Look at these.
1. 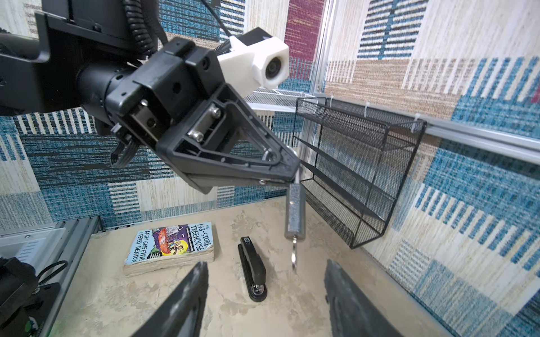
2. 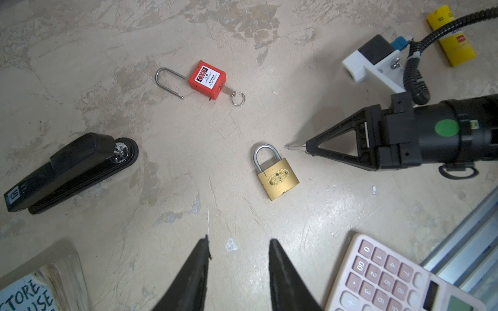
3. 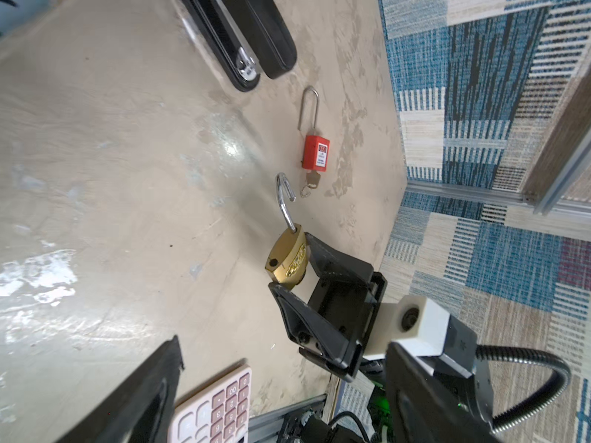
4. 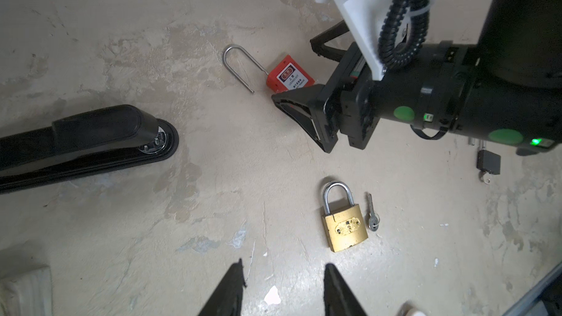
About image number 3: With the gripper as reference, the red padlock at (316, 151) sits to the right.
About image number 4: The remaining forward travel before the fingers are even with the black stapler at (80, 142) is 9 centimeters.
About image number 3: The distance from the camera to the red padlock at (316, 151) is 36 centimeters.
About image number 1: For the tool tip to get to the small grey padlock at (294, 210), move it 2 centimeters right, 2 centimeters up and 3 centimeters forward.
